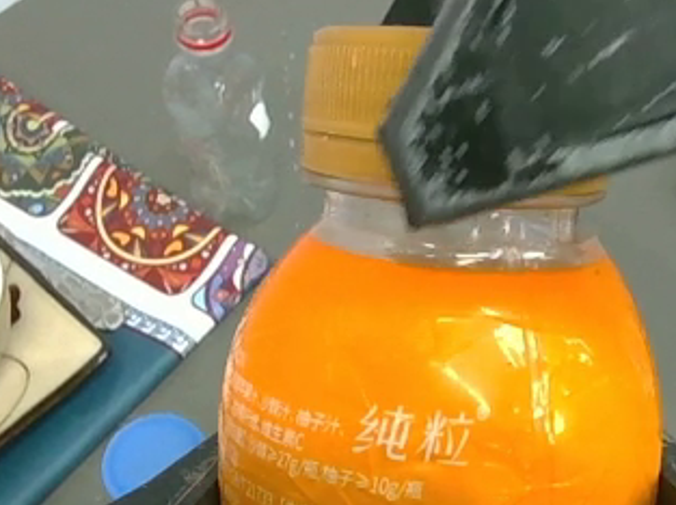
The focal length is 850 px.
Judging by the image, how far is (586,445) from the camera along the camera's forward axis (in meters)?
0.093

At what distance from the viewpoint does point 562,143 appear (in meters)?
0.080

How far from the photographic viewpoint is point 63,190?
59.7 centimetres

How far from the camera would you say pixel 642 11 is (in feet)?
0.250

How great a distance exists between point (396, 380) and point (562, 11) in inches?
1.64

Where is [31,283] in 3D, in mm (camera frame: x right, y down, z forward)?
(-184, 20, 535)

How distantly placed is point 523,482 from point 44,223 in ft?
1.780

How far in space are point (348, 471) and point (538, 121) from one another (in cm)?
4.3

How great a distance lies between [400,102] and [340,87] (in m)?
0.020

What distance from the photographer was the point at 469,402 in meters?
0.091

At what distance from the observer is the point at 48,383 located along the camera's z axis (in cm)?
49.9

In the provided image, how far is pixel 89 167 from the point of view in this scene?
60.3 centimetres

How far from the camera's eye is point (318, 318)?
10.0 centimetres

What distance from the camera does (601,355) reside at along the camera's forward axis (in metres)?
0.098

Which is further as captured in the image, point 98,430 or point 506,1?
point 98,430

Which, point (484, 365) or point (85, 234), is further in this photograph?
point (85, 234)

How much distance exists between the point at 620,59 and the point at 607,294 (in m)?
0.037

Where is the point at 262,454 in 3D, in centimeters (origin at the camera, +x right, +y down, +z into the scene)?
(-0.9, 2.4, 10.0)

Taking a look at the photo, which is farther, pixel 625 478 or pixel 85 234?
pixel 85 234

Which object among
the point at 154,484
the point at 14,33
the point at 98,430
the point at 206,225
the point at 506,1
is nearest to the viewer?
the point at 506,1

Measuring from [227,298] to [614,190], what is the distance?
0.923ft

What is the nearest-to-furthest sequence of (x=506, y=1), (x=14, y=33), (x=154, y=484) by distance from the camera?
(x=506, y=1) → (x=154, y=484) → (x=14, y=33)

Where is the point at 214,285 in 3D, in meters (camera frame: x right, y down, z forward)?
(-0.076, 0.022, 0.547)
